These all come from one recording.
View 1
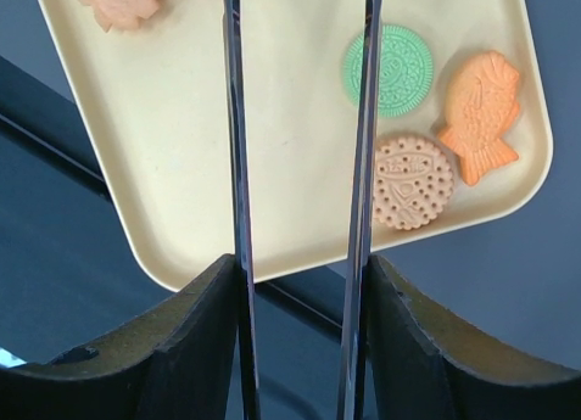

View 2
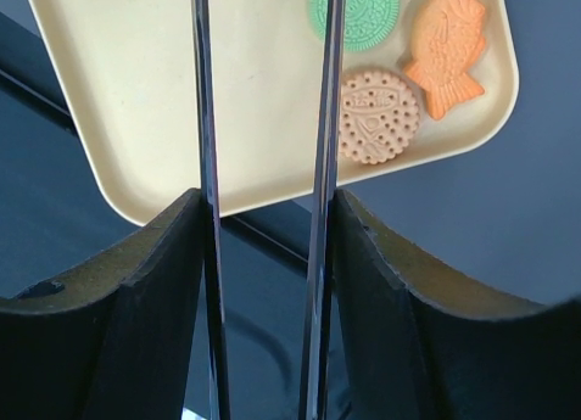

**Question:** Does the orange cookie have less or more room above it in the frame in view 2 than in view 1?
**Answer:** Less.

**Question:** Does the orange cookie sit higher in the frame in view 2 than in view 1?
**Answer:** Yes.

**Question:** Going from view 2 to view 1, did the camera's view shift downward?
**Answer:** No.

